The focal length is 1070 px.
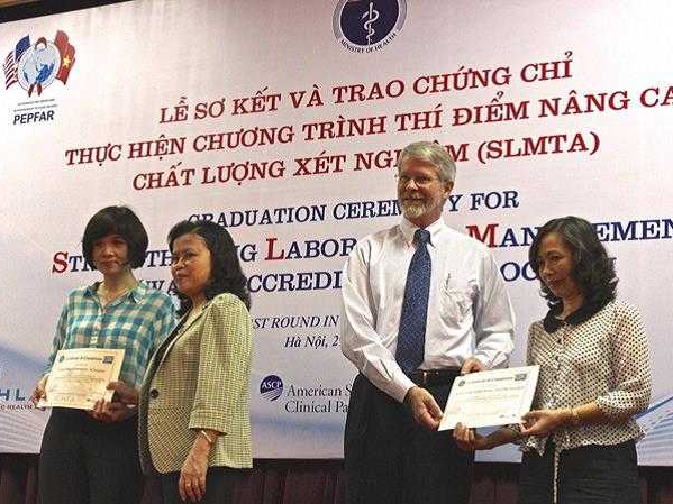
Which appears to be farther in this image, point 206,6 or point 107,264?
point 206,6

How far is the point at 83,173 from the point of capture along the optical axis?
4.76m

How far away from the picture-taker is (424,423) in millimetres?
2699

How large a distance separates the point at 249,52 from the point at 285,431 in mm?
1652

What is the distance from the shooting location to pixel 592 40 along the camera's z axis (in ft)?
12.9

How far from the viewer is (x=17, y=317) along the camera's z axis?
466 cm

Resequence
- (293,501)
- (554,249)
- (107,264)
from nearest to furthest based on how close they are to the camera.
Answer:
1. (554,249)
2. (107,264)
3. (293,501)

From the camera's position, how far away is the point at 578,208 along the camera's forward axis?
12.4 ft

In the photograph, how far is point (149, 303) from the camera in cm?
332

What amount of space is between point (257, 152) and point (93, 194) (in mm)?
808

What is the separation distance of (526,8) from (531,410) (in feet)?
6.43

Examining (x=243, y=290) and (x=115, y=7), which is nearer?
(x=243, y=290)

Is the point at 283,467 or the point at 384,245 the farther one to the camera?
the point at 283,467

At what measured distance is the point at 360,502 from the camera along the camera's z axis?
9.34 feet

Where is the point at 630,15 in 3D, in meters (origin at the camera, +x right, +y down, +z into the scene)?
(1.07, -0.86, 3.89)

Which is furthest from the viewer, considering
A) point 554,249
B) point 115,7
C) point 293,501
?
point 115,7

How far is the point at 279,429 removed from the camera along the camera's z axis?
4.09 m

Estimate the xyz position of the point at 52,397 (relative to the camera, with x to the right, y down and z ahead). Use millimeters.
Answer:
(-836, 429, 3129)

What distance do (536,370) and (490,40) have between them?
1.88 metres

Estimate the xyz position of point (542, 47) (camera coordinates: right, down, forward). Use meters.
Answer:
(0.78, -0.77, 4.02)

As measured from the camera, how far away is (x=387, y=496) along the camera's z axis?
2827mm

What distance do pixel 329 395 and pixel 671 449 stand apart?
49.0 inches

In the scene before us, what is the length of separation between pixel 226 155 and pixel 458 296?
5.89 ft
